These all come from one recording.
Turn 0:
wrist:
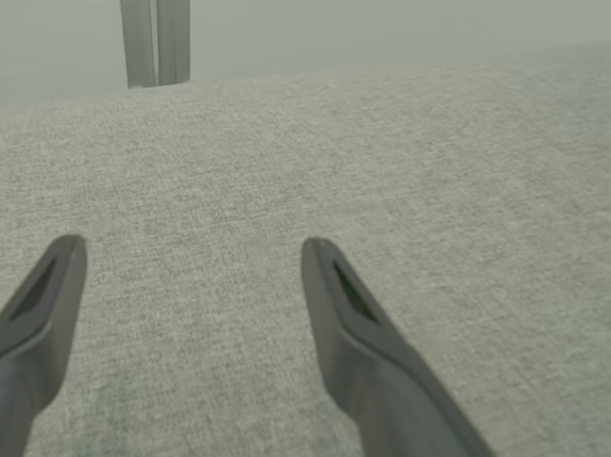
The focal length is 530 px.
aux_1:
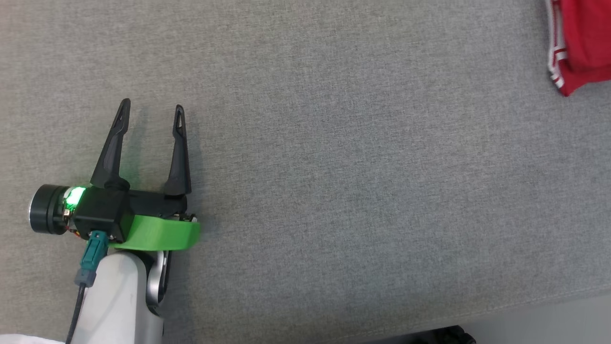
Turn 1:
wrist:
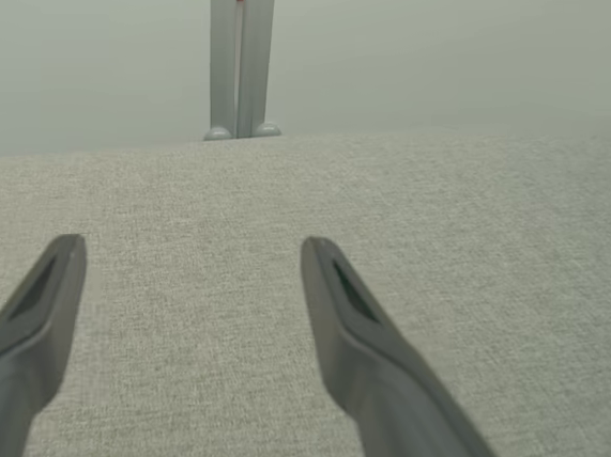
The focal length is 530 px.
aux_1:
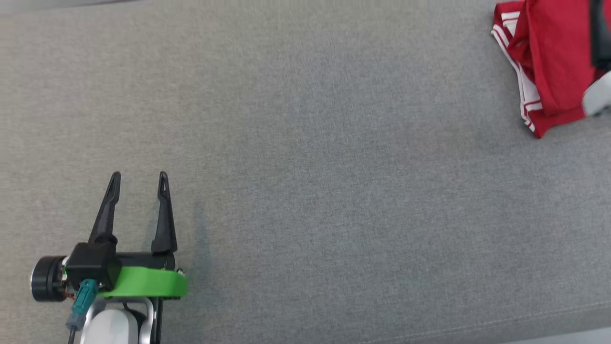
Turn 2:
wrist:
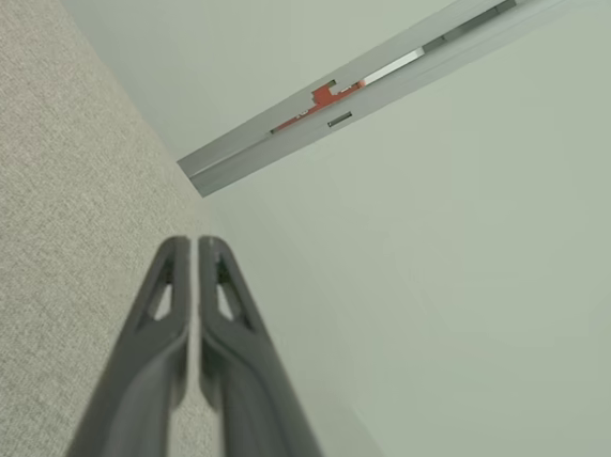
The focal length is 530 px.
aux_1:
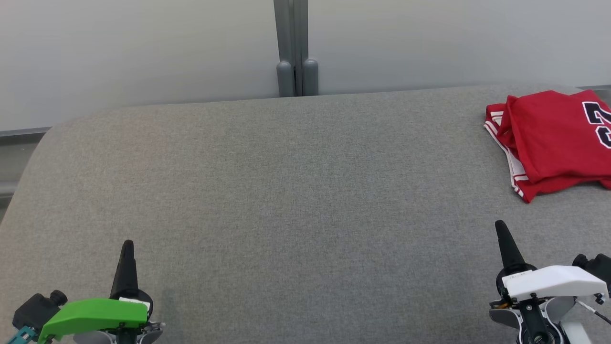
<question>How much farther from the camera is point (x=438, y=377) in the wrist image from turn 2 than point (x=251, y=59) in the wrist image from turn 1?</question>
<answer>0.398 m.</answer>
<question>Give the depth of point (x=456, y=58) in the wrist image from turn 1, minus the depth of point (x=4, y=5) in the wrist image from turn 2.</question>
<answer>0.475 m.</answer>
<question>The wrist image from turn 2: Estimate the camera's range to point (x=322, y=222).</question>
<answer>~0.861 m.</answer>
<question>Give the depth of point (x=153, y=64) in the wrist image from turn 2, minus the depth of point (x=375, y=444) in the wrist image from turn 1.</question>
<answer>0.625 m.</answer>
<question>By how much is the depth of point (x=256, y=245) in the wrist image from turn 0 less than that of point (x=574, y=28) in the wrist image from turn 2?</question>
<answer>0.568 m.</answer>
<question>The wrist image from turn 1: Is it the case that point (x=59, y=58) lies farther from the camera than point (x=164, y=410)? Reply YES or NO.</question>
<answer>YES.</answer>
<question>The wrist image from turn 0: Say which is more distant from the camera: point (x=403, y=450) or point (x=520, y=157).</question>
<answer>Point (x=520, y=157).</answer>
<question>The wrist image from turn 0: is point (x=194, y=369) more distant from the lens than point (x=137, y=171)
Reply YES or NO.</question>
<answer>NO.</answer>
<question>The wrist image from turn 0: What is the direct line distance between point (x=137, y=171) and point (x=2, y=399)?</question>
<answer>~0.140 m.</answer>
